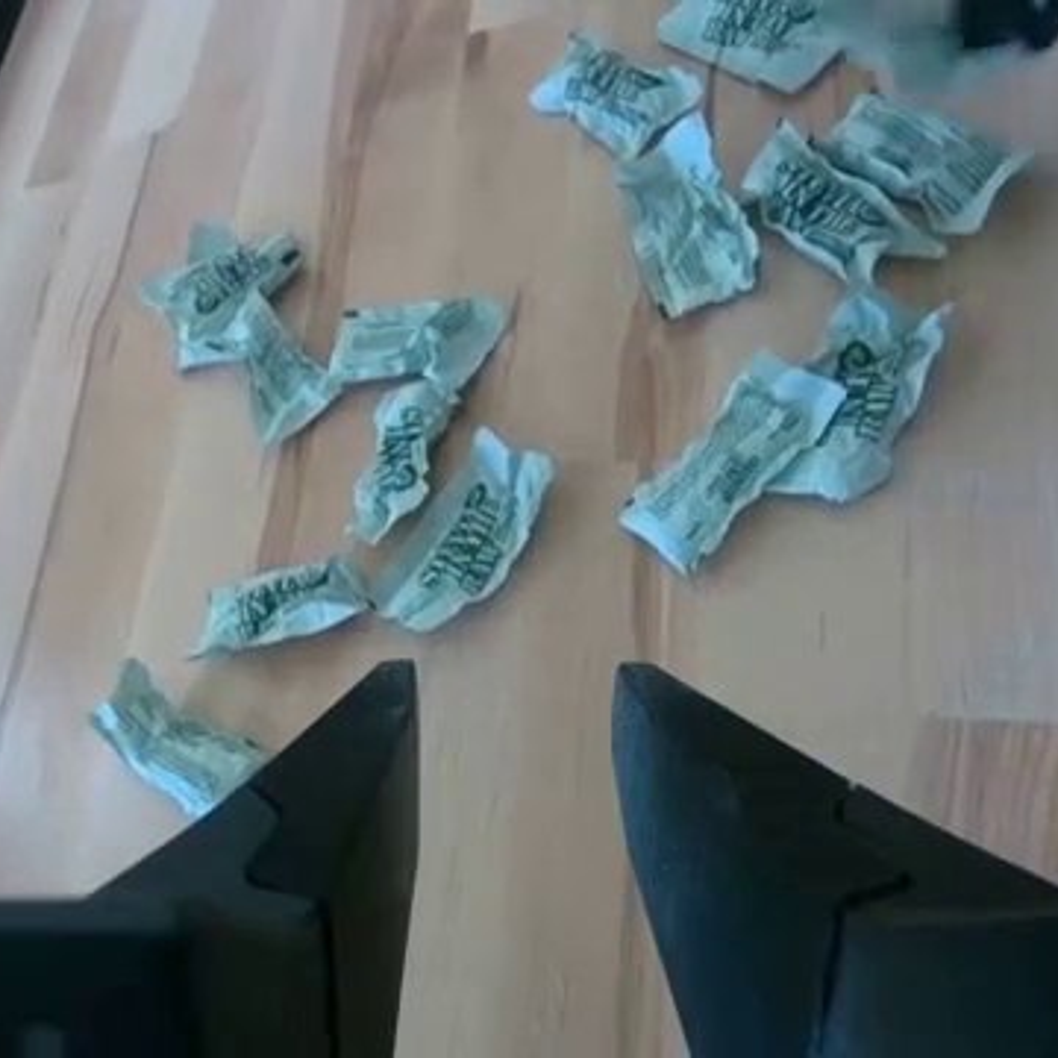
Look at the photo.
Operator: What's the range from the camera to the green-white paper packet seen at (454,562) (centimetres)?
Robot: Around 25.2 cm.
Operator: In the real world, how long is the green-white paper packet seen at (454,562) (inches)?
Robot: close to 2.2 in
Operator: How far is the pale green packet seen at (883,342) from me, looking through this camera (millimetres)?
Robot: That's 223 mm.
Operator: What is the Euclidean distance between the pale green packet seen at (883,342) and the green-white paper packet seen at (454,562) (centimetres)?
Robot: Roughly 11.7 cm.
